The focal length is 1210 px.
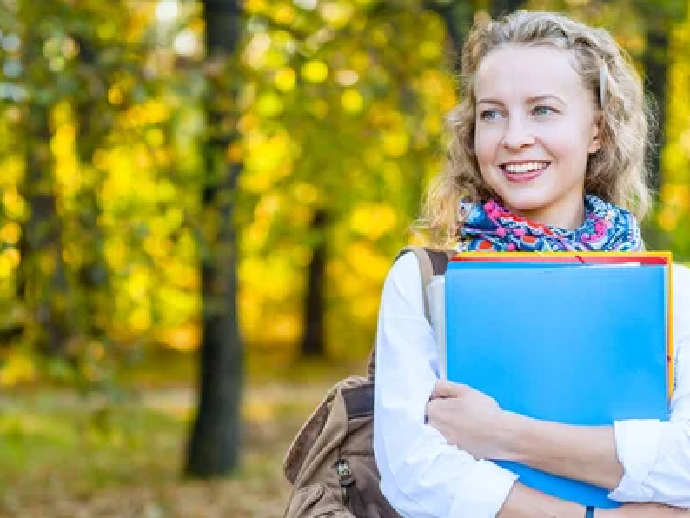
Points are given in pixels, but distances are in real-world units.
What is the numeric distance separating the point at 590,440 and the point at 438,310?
1.11ft

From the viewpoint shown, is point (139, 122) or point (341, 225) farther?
point (341, 225)

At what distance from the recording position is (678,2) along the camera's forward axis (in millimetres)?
7392

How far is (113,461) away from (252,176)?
16.2 feet

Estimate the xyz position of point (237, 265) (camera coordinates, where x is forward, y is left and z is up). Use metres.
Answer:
(9.73, 0.87, -0.05)

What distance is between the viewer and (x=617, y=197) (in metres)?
2.39

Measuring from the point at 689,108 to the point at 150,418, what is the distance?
7870 millimetres

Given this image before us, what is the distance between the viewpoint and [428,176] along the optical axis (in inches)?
338

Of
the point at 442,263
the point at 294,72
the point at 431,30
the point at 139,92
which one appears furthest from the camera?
the point at 431,30

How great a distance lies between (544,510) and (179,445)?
11131 mm

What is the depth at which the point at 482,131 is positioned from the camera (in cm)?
224

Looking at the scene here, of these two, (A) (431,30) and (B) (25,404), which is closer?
(A) (431,30)

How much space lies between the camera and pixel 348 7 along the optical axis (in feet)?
25.3

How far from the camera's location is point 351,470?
2282mm

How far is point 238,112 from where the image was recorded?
7155 millimetres

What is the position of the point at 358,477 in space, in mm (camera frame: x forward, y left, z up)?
(2282, -26, -410)

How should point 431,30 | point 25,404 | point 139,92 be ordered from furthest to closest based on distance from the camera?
point 25,404, point 431,30, point 139,92

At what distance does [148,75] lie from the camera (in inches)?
243

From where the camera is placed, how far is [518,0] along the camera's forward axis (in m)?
6.84

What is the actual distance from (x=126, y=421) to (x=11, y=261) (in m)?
2.90

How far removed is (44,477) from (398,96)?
562 centimetres

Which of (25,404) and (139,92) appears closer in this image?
(139,92)

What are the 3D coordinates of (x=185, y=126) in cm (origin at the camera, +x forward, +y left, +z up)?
(781, 104, 86)
